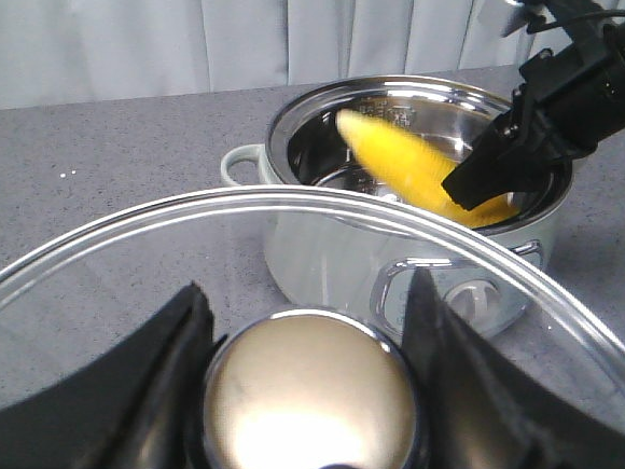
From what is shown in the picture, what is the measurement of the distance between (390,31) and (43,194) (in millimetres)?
526

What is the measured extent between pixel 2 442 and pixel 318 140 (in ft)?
1.417

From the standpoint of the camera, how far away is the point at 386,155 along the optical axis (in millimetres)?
440

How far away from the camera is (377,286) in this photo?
0.340 metres

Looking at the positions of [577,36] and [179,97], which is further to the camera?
[179,97]

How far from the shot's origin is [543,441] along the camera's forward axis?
2.67 inches

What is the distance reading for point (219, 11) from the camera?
68.9 cm

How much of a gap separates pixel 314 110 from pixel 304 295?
0.169 meters

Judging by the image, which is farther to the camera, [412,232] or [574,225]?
[574,225]

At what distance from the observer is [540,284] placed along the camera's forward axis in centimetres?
17.8

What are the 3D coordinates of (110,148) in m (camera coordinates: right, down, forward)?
(-0.246, -0.105, 0.646)

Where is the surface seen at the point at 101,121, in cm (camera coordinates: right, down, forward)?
(-27.7, -14.9, 69.6)

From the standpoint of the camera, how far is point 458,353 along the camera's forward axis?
93 mm

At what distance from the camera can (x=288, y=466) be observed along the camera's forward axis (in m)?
0.086

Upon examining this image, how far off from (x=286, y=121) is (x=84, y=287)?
0.741 ft

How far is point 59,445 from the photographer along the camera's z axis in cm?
6.5

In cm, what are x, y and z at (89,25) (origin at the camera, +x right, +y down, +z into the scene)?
(-28.3, -26.6, 66.9)

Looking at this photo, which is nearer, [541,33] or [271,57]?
[271,57]

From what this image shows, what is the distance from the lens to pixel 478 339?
94mm

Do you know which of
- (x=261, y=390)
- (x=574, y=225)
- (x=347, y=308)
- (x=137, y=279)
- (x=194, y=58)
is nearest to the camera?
(x=261, y=390)

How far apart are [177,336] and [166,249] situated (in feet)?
1.384

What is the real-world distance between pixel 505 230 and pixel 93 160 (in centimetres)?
48.6

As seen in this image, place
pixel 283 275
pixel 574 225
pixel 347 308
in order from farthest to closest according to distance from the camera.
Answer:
1. pixel 574 225
2. pixel 283 275
3. pixel 347 308
